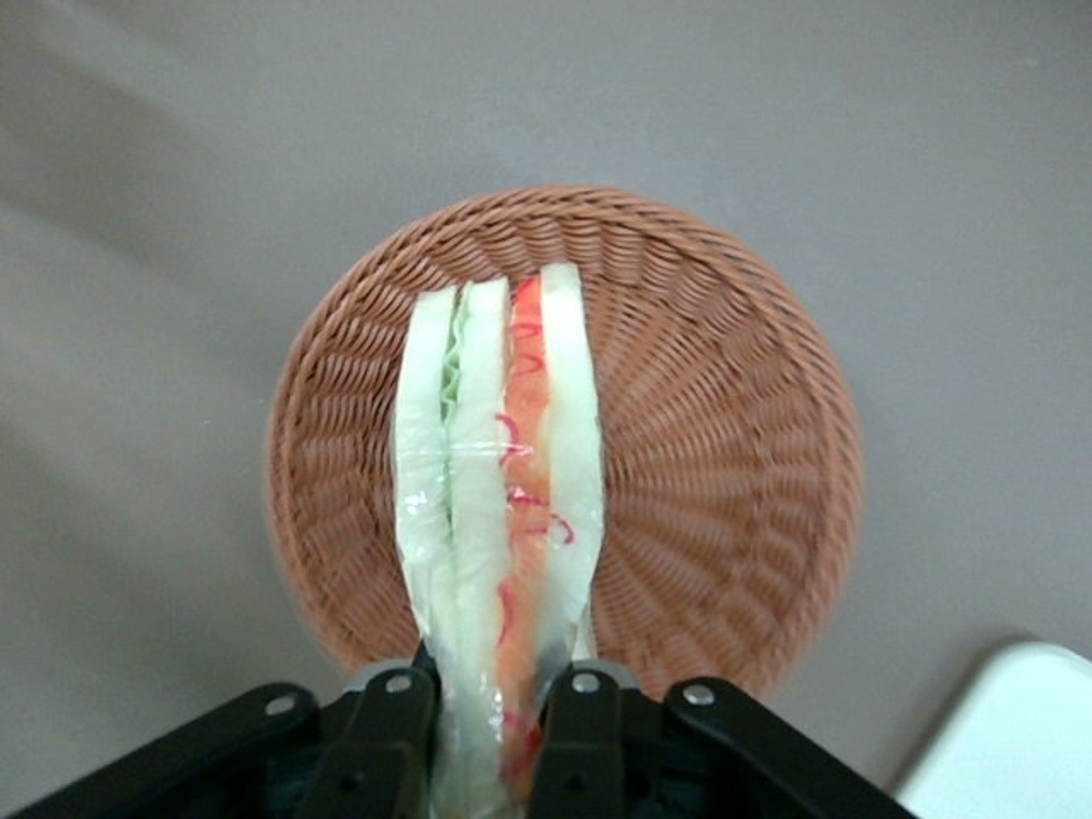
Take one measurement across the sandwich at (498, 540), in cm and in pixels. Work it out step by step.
Real span ≈ 4.6 cm
Opposite edges: (396, 543), (601, 539)
Span in pixels = sqrt((601 - 396)^2 + (543 - 539)^2) = 205 px
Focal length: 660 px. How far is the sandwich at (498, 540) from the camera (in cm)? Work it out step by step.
Distance = focal length * real span / span in pixels = 660 * 4.6 / 205 = 14.8 cm
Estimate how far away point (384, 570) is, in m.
0.372
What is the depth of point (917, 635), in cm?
37.7
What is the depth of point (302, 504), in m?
0.343
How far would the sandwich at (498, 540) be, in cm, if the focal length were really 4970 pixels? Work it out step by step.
Distance = focal length * real span / span in pixels = 4970 * 4.6 / 205 = 111.5 cm
